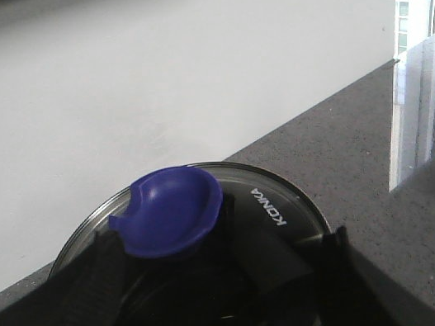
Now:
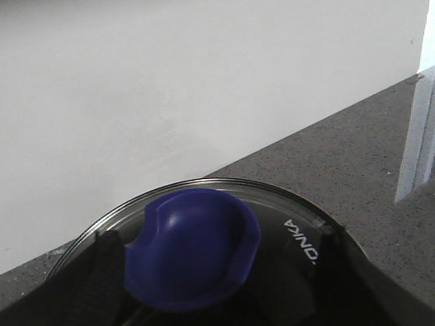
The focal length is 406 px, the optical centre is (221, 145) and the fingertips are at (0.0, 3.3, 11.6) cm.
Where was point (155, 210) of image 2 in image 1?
[138, 186]
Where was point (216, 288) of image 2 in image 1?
[187, 234]
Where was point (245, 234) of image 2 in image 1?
[210, 196]
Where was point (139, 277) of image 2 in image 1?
[131, 239]
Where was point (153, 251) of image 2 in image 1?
[140, 218]
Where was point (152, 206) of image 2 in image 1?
[135, 184]
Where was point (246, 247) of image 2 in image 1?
[212, 204]
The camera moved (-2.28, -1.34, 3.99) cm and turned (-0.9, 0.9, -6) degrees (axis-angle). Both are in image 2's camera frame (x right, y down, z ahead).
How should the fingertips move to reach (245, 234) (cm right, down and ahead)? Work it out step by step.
Match in image 1: (210, 196)
Lens distortion: small
With the camera's turn undone = (210, 196) rotated by (0.9, -0.9, 6) degrees = (199, 188)
Disparity in x = 199 − 245 = -46 px
Pixels from centre = 199 − 221 = -22 px
Depth = (focal length × move right − pixels from centre × move ahead) / disparity = (406 × (-2.28) − (-22) × 3.99) / (-46) = (-925.68 − (-87.78)) / (-46) = -837.9 / (-46) = 18.2 cm
Right of the camera = (x − centre x) × depth / focal length = (245 − 221) × 18.2 / 406 = 1.1 cm
Down from the camera = (y − centre y) × depth / focal length = (234 − 145) × 18.2 / 406 = 4.0 cm
Offset = (right, down, depth) − fingertips = (1.1, 4.0, 18.2) − (0.0, 3.3, 11.6) = (1.1, 0.7, 6.6) cm
Is that point where the fingertips would close? no
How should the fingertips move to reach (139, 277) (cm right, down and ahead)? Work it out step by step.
Match in image 1: (131, 239)
Lens distortion: small
With the camera's turn undone = (131, 239) rotated by (0.9, -0.9, 6) degrees = (116, 222)
Disparity in y = 222 − 277 = -55 px
Pixels from centre = 222 − 145 = 77 px
Depth = (focal length × move down − pixels from centre × move ahead) / disparity = (406 × (-1.34) − 77 × 3.99) / (-55) = (-544.04 − 307.23) / (-55) = -851.27 / (-55) = 15.5 cm
Right of the camera = (x − centre x) × depth / focal length = (139 − 221) × 15.5 / 406 = -3.1 cm
Down from the camera = (y − centre y) × depth / focal length = (277 − 145) × 15.5 / 406 = 5.0 cm
Offset = (right, down, depth) − fingertips = (-3.1, 5.0, 15.5) − (0.0, 3.3, 11.6) = (-3.1, 1.7, 3.9) cm
Is that point where the fingertips would close? no
